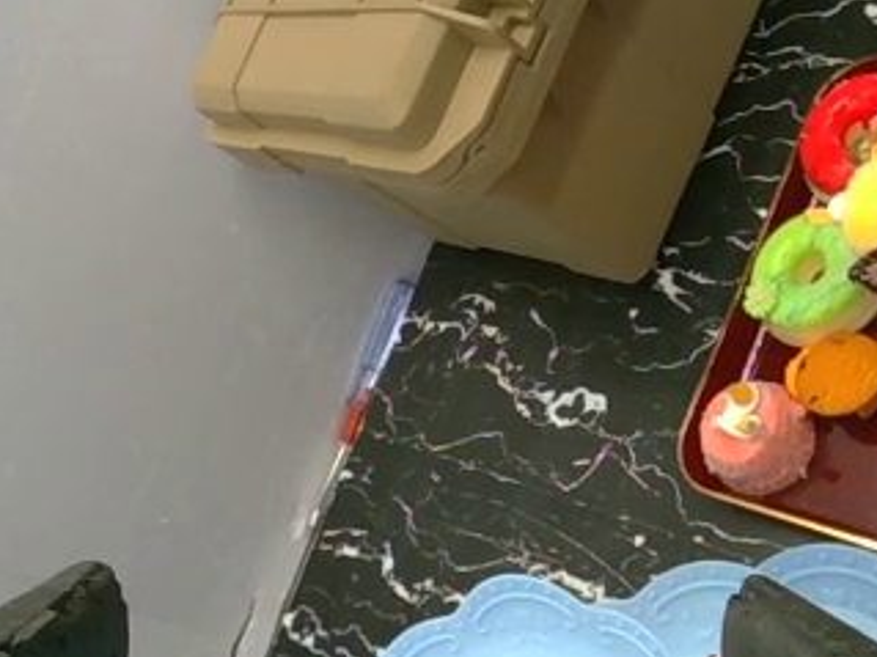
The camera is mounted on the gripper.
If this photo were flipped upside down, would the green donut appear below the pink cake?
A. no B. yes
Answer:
B
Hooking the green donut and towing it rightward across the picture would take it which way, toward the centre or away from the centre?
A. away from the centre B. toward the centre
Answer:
A
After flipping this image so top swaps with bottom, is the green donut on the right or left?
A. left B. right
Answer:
B
